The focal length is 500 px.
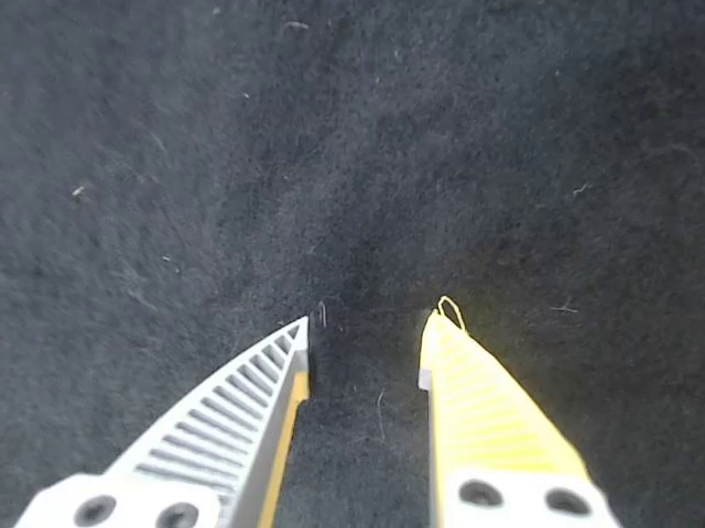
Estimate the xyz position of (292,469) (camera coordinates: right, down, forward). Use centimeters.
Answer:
(-1.4, 6.0, 14.3)

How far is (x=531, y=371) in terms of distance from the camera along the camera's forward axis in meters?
0.134

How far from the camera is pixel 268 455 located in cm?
9.1

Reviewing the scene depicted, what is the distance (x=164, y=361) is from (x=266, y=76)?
8.1 centimetres

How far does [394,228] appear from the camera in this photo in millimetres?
129

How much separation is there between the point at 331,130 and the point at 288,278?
40 mm

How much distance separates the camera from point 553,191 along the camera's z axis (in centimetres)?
12.5

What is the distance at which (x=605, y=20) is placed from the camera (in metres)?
0.119

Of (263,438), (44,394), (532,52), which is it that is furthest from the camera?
(44,394)

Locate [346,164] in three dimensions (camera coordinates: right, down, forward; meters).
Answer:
(0.001, -0.024, 0.126)

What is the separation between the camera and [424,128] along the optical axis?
12.4 centimetres

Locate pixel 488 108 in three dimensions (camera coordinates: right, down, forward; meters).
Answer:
(0.036, -0.036, 0.122)

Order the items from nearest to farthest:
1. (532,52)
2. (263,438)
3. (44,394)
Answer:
(263,438), (532,52), (44,394)

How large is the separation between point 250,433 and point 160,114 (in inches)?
3.22

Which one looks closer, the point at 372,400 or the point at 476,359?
the point at 476,359

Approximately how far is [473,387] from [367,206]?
0.170ft

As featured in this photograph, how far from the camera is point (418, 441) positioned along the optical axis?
138 mm

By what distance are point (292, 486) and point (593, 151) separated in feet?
0.396

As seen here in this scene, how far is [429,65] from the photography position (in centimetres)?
12.1

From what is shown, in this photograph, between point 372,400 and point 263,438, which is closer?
point 263,438

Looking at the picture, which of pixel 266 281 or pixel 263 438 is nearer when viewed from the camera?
pixel 263 438

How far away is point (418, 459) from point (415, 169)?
7.9 centimetres

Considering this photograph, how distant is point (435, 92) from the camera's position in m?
0.122
